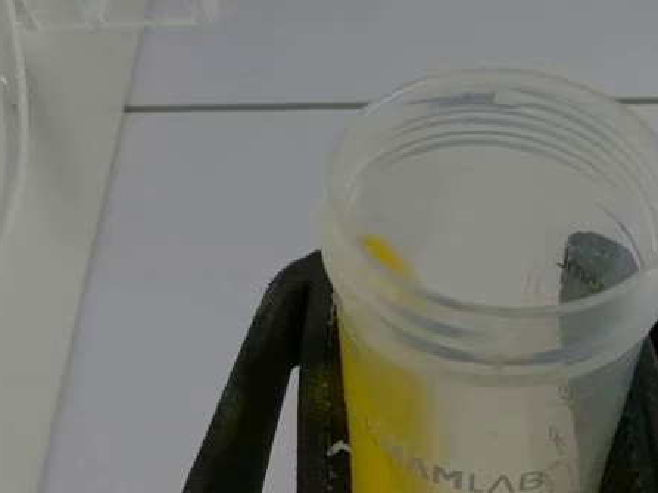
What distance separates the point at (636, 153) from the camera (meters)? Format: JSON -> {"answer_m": 0.113}
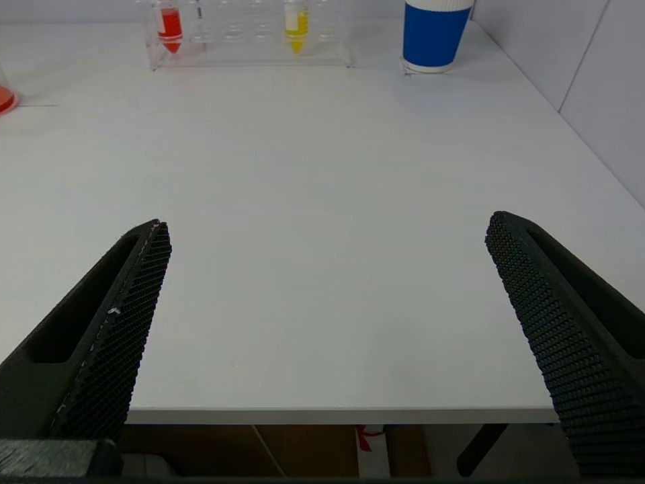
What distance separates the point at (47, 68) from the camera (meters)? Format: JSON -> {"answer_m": 0.508}
